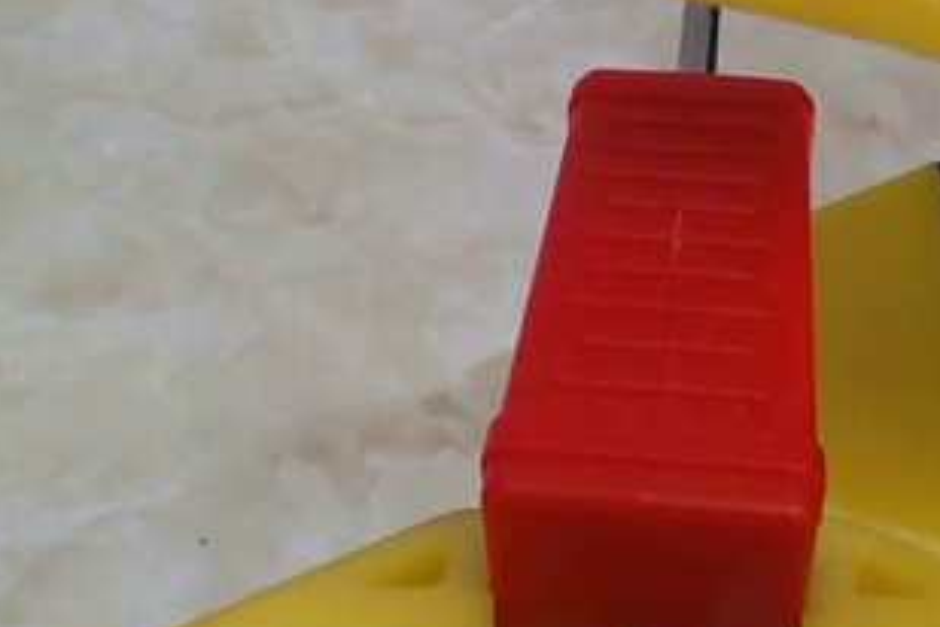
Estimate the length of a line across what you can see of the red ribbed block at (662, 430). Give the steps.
Physical size ≈ 2.0 cm
Edge pixels: (487, 435), (815, 427)
Size in the image = √((815 - 487)² + (435 - 427)²) = 328 px
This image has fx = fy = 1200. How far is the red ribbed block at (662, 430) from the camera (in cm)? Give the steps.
Distance = focal length × physical size / size in the image = 1200 × 2.0 / 328 = 7.3 cm
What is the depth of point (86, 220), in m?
0.325
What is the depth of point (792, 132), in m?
0.094
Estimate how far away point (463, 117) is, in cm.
40.5
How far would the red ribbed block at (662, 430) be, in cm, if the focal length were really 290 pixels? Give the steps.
Distance = focal length × physical size / size in the image = 290 × 2.0 / 328 = 1.8 cm
